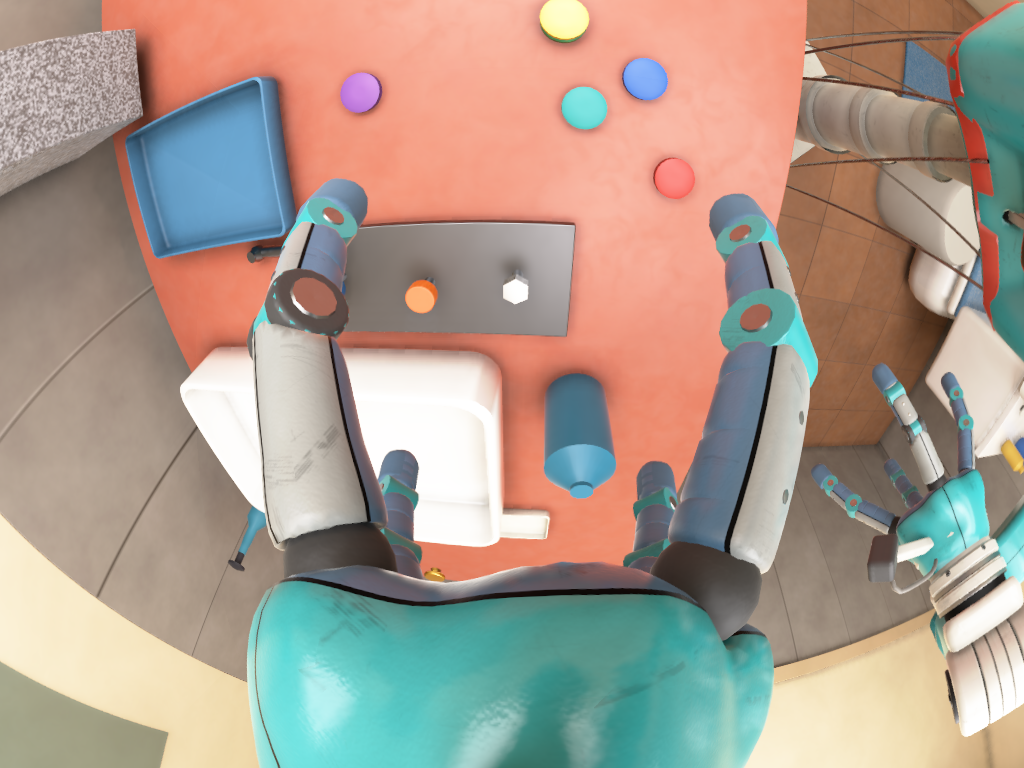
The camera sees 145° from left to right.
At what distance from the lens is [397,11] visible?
0.261 metres

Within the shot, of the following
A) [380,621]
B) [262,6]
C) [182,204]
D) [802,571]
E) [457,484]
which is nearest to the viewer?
[380,621]

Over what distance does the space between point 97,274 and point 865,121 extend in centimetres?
128.2

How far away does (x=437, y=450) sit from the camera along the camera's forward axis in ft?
2.055

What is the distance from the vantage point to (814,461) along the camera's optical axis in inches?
68.21

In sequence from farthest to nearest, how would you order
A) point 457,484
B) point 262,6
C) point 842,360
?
point 842,360
point 457,484
point 262,6

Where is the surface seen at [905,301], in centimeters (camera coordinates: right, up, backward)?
(182.1, 38.2, -120.4)

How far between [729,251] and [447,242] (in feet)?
1.244

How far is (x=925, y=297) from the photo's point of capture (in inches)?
39.08

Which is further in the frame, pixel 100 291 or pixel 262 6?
pixel 100 291

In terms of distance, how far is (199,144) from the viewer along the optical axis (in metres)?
0.331

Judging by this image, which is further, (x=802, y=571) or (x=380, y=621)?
(x=802, y=571)

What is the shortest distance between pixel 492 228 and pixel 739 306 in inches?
14.73

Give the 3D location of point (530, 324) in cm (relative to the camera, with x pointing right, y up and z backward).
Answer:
(2.2, 7.0, -47.2)

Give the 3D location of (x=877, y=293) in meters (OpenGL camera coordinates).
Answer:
(1.591, 0.394, -1.214)

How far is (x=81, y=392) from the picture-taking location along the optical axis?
0.371 m

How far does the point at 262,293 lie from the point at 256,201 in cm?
13.5

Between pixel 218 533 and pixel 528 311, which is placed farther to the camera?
pixel 218 533

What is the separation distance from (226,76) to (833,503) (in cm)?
249.0

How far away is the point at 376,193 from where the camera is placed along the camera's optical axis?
390mm

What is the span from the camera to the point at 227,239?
40.0 cm

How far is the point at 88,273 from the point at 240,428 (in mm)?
401

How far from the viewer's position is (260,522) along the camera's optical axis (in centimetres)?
71.4
